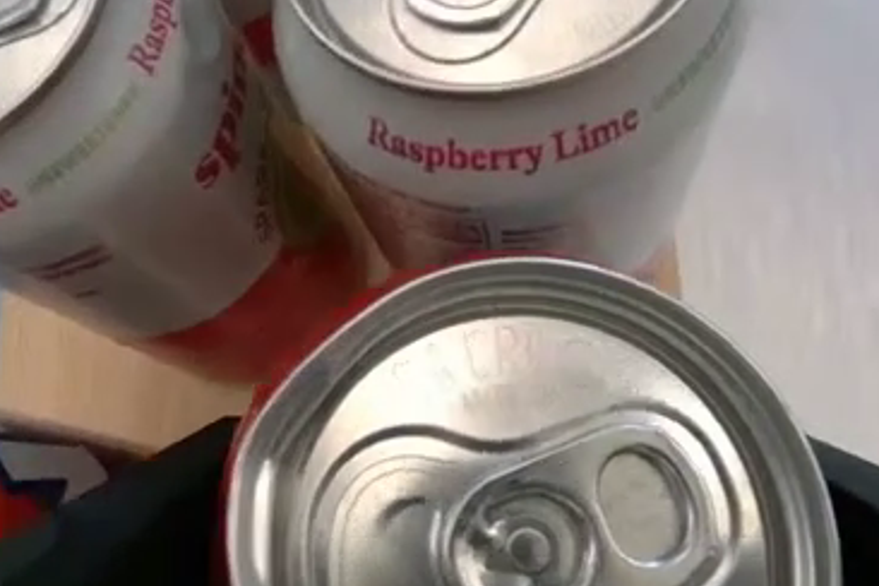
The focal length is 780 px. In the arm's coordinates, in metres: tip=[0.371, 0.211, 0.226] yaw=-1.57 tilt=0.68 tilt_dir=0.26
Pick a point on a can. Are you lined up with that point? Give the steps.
Can: pixel (534, 548)
Spot straight below the gripper: (465, 460)
Error right in the image: about 0.010 m
Error up in the image: about -0.013 m
Image right, in the arm's axes = (cos(yaw), sin(yaw)) = (cos(-1.57), sin(-1.57)) = (0.001, -1.000)
Image up, in the arm's axes = (-sin(yaw), cos(yaw)) = (1.000, 0.001)
Move = error right * image right + error up * image up = 0.010 * (0.001, -1.000) + (-0.013) * (1.000, 0.001) = (-0.013, -0.010) m
Goal = tip + move = (0.371, 0.211) + (-0.013, -0.010) = (0.358, 0.201) m
Length of the move = sqrt((-0.013)^2 + (-0.010)^2) = 0.016 m
Lined up (within 0.02 m)? 0.016 < 0.02, so yes
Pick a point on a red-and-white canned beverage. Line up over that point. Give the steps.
Red-and-white canned beverage: pixel (10, 75)
Spot straight below the gripper: (465, 460)
Error right in the image: about -0.054 m
Error up in the image: about 0.047 m
Image right, in the arm's axes = (cos(yaw), sin(yaw)) = (cos(-1.57), sin(-1.57)) = (0.001, -1.000)
Image up, in the arm's axes = (-sin(yaw), cos(yaw)) = (1.000, 0.001)
Move = error right * image right + error up * image up = -0.054 * (0.001, -1.000) + 0.047 * (1.000, 0.001) = (0.047, 0.054) m
Goal = tip + move = (0.371, 0.211) + (0.047, 0.054) = (0.418, 0.265) m
Length of the move = sqrt(0.047^2 + 0.054^2) = 0.072 m
Lined up before the move (within 0.02 m)? 0.072 >= 0.02, so no
